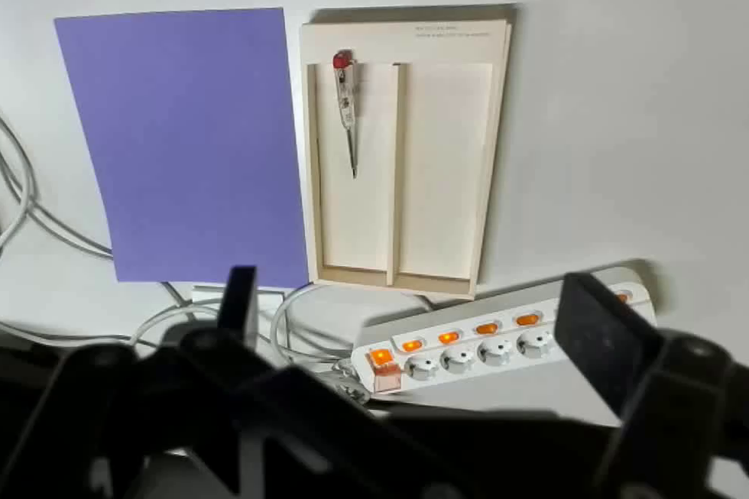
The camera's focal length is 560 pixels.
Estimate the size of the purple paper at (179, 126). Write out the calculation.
Physical size ≈ 32.6 cm
Edge pixels: (169, 12), (194, 280)
Size in pixels = √((194 - 169)² + (280 - 12)²) = 269 px
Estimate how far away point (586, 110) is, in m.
0.527
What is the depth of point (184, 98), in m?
0.608
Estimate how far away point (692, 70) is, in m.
0.493
